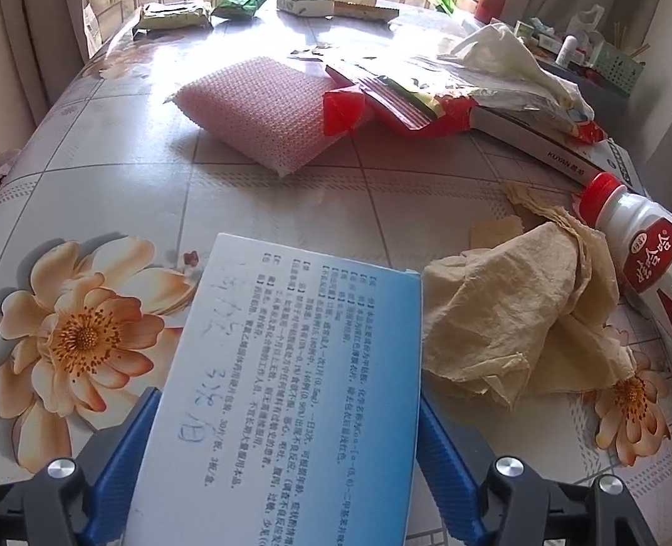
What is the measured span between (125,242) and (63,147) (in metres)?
0.113

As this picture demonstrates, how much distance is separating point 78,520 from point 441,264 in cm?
14.5

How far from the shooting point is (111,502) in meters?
0.063

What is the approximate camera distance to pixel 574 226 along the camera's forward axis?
18.2 cm

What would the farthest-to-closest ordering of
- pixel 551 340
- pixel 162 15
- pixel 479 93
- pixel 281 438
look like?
pixel 162 15 → pixel 479 93 → pixel 551 340 → pixel 281 438

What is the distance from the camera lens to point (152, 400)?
94mm

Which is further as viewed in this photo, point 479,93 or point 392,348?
point 479,93

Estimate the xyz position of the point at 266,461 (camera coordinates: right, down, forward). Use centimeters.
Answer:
(-1.6, 4.6, 8.4)

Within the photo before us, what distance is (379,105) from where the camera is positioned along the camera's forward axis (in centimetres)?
18.7

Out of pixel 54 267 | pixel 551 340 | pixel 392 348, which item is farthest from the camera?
pixel 551 340

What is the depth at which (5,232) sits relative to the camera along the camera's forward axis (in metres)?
0.150

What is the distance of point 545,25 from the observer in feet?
3.232

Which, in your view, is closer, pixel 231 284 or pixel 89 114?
pixel 231 284

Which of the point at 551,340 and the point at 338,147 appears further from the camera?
the point at 338,147

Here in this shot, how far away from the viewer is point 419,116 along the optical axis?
179 mm

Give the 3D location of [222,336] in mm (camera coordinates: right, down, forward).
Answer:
(-31, 17, 102)

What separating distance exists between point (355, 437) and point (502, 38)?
289mm

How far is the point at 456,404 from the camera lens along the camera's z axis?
14.5 centimetres

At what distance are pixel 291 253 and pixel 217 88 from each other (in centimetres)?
14.3

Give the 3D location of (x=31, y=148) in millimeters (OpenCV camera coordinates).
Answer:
(-211, -94, 199)

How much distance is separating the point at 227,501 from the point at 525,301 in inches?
5.07

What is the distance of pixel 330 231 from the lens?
190 millimetres
